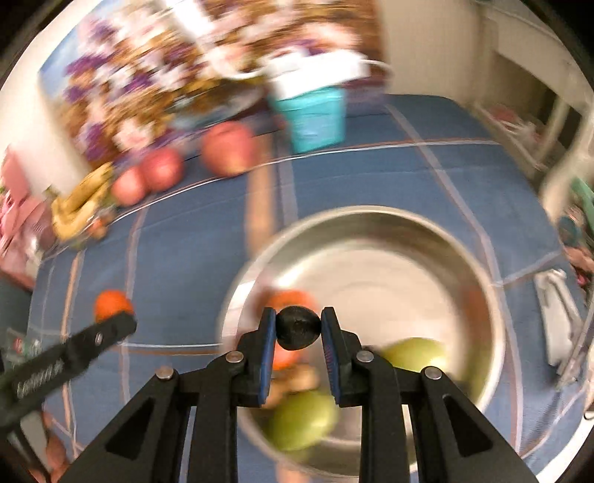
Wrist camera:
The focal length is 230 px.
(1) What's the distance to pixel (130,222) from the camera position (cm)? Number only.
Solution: 30.1
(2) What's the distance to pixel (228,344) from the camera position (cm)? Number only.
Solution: 16.4
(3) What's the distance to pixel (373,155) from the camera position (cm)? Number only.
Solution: 26.1
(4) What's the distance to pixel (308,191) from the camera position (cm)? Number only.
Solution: 24.6
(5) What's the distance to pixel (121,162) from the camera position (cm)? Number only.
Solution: 31.1
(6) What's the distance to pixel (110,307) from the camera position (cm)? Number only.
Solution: 10.9
